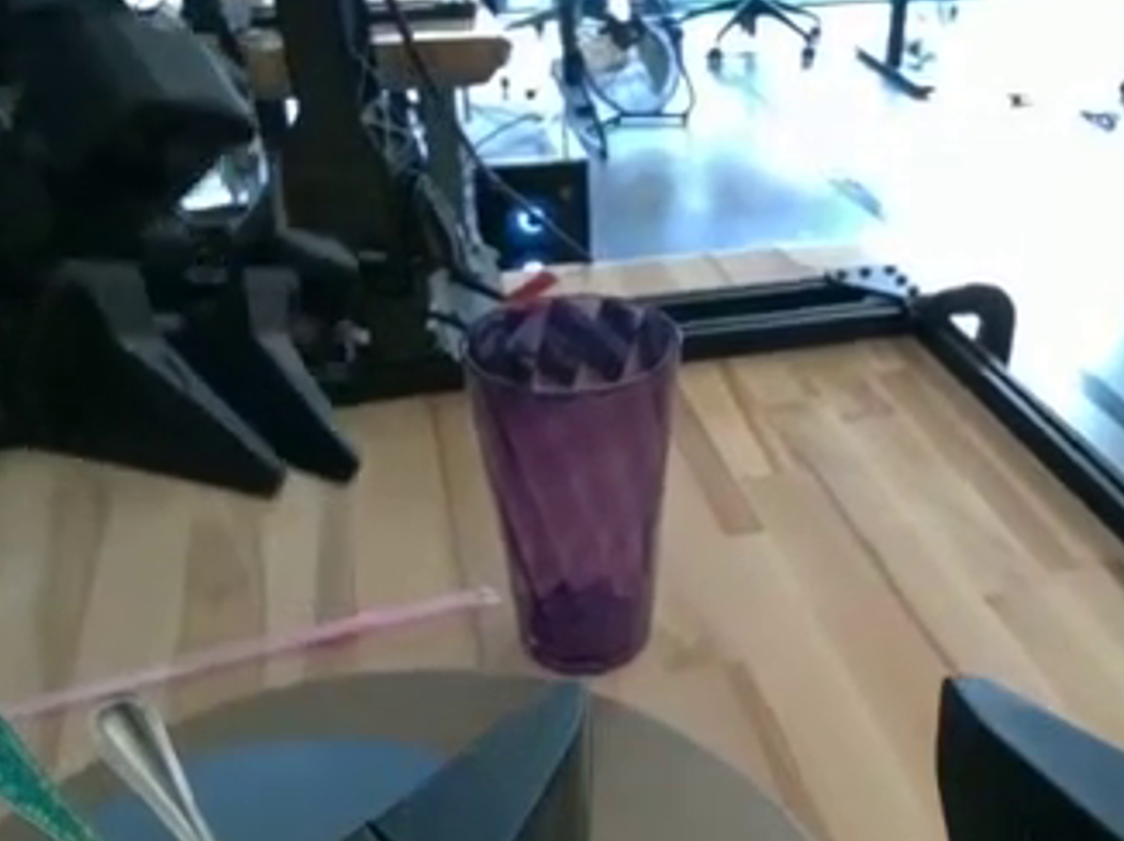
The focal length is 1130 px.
Input: What distance separates the thin pink stick from the camera? Reply in plain English.
Output: I'd say 21.8 in.
Input: Any idea how wide the purple ribbed cup is? Reply in plain English.
Output: Best guess: 2.8 in.
Input: The purple ribbed cup length? Reply in plain English.
Output: My estimate is 6.6 in.
Input: How far off is the purple ribbed cup from whoever took this picture? Reply in plain English.
Output: Looks like 19.3 in.
